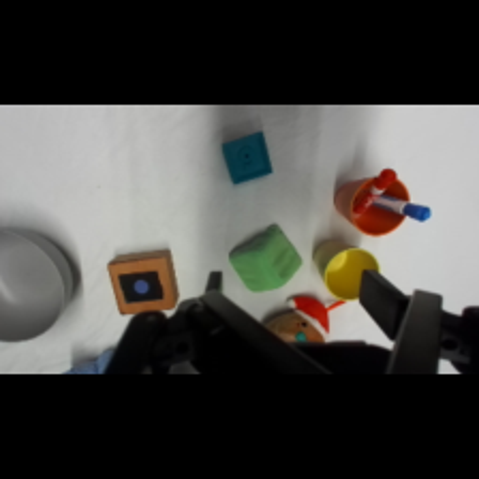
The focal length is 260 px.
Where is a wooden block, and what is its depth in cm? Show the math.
Position in the image: (144, 281)
Opposite edges: (113, 286), (175, 278)
Size in pixels = √((175 − 113)² + (286 − 278)²) = 63 px
Actual size ≈ 9.3 cm
Depth = focal length × actual size / size in pixels = 260 × 9.3 / 63 = 38.4 cm
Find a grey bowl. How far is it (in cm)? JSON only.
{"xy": [35, 279], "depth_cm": 42.6}
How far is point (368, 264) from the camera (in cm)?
39.8
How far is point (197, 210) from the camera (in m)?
0.41
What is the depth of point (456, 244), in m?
0.45
